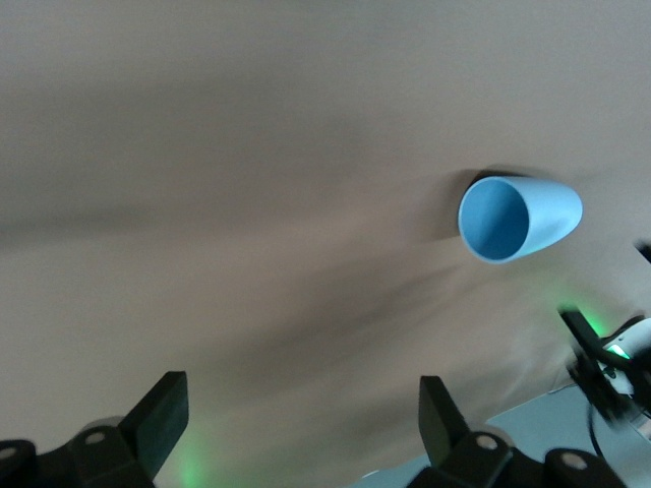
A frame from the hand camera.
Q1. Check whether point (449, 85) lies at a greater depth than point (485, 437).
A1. yes

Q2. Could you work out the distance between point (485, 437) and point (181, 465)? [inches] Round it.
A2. Just about 19in.

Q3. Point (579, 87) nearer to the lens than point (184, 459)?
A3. yes

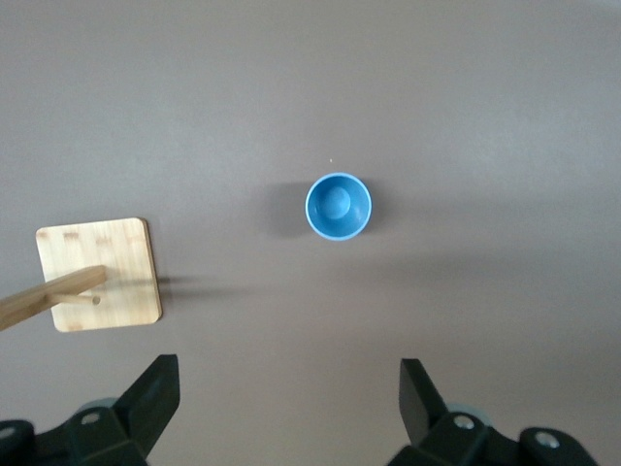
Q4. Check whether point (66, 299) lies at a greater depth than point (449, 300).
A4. no

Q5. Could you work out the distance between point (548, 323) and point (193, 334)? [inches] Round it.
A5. Just about 22in.

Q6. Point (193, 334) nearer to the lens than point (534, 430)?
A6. no

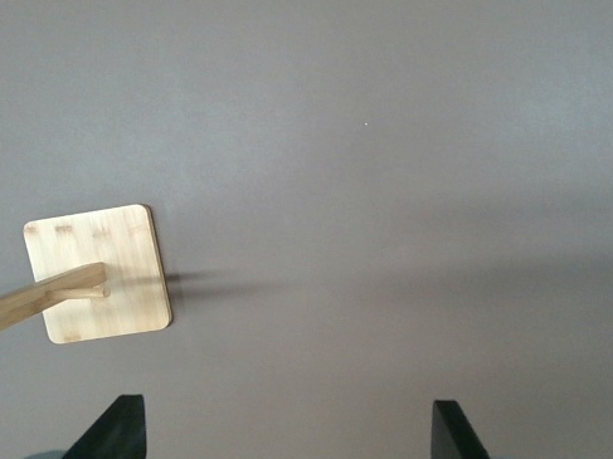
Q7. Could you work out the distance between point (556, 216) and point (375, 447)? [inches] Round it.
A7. Just about 15in.

